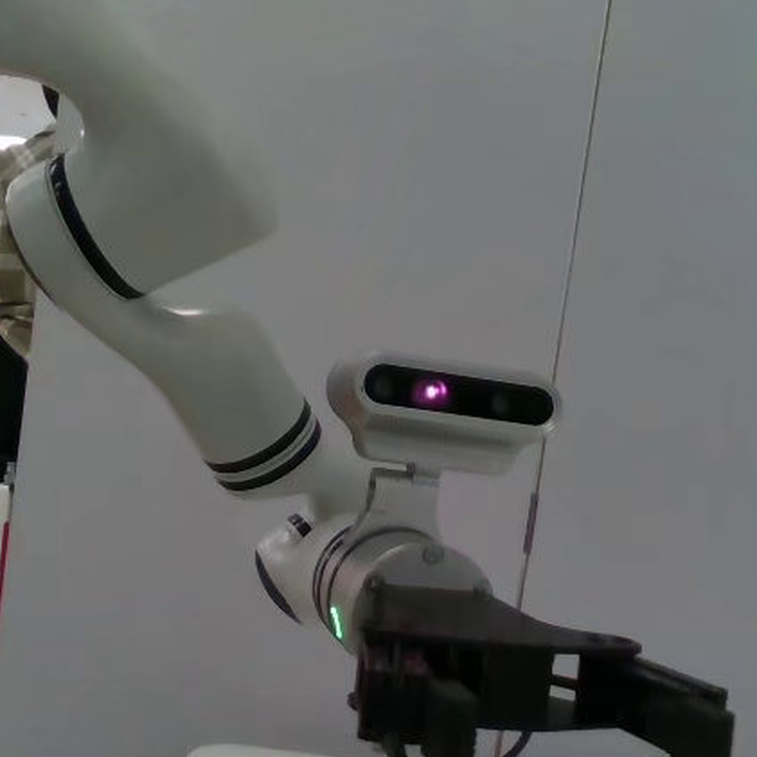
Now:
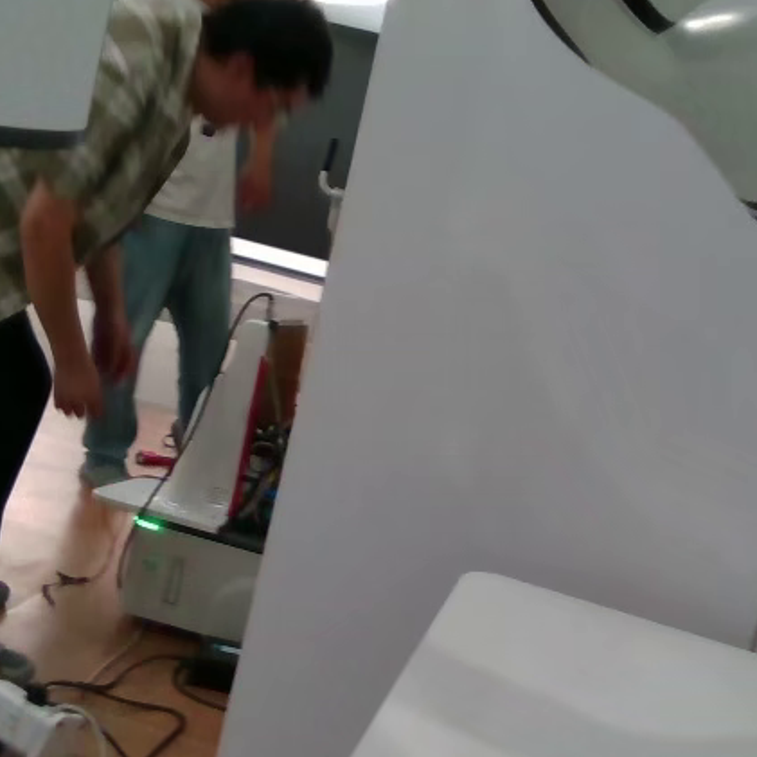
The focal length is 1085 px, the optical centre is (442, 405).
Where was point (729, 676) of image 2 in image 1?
out of view
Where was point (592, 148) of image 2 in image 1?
[271, 302]
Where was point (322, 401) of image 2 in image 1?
[25, 586]
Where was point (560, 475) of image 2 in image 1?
[283, 626]
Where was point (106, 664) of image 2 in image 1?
out of view
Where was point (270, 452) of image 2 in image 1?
hidden
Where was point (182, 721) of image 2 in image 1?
out of view
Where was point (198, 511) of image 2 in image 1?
out of view
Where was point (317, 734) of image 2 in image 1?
out of view
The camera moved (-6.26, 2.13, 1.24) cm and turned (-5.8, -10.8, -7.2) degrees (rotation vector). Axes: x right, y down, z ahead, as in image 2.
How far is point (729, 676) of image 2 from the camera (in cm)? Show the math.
Same point in image 1: out of view, so can't triangulate
Estimated depth ≈ 69.5 cm
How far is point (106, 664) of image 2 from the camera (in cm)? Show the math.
Same point in image 1: out of view, so can't triangulate
Estimated depth ≈ 207.0 cm
